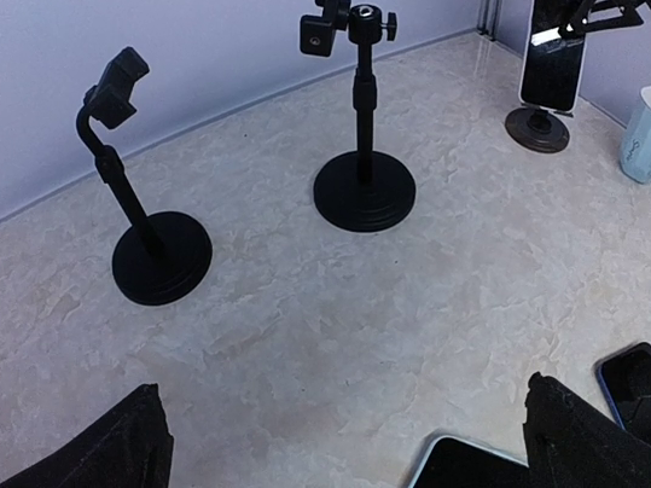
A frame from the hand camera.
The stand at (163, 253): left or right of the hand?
Left
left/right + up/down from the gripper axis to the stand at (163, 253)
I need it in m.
Left: 0.181 m, down: 0.142 m
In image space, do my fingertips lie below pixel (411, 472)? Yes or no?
No
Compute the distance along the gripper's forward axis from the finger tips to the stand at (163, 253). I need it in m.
0.282 m
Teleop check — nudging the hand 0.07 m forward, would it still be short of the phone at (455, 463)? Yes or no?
Yes
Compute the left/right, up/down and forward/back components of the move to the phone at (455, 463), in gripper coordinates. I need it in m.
Right: 0.086 m, down: 0.212 m, forward: 0.094 m
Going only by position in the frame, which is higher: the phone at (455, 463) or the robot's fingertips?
The robot's fingertips
